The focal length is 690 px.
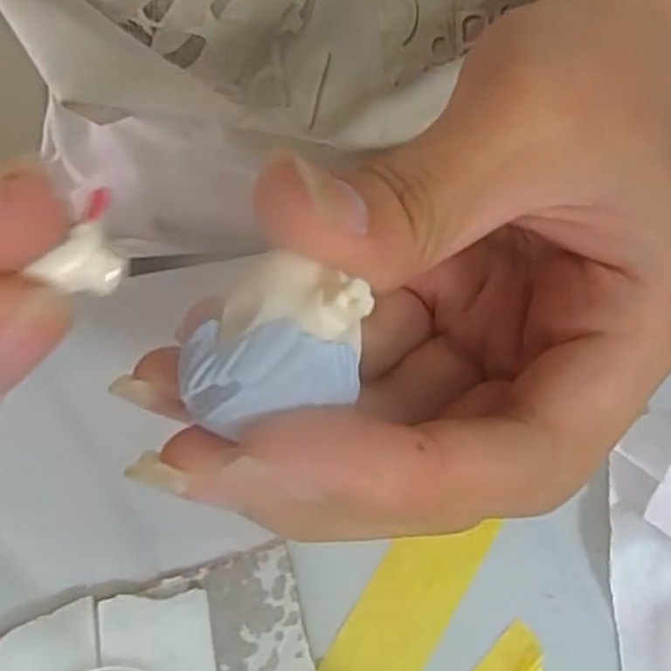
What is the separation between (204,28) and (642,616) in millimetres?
210

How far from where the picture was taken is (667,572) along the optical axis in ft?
0.463

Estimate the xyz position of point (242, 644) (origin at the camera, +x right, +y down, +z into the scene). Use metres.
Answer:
(-0.020, 0.067, 0.154)

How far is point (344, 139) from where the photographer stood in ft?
0.912

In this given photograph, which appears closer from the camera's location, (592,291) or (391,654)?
(592,291)

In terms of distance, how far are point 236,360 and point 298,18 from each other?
18.4 cm

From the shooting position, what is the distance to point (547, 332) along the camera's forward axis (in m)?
0.112

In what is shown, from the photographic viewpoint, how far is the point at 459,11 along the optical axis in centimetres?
26.2

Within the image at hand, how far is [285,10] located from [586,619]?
0.661 ft

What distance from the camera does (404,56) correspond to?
0.863 feet

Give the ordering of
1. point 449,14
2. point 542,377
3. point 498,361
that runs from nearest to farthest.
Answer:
point 542,377, point 498,361, point 449,14

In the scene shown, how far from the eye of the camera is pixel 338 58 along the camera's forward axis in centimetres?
25.9

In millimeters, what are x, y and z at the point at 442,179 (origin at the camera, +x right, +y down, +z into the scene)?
(16, -23, 103)

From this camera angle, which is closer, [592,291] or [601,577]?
[592,291]

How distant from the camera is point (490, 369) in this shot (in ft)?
0.406

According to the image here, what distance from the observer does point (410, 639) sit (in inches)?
5.99

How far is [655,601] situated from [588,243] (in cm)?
8.4

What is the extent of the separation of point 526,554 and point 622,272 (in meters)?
0.080

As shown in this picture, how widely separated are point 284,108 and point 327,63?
0.024 meters

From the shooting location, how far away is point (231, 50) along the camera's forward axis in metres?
0.239

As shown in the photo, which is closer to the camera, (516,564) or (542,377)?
(542,377)

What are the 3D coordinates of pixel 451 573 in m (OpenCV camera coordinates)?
(0.027, 0.054, 0.155)

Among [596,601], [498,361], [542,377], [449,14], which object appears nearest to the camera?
[542,377]
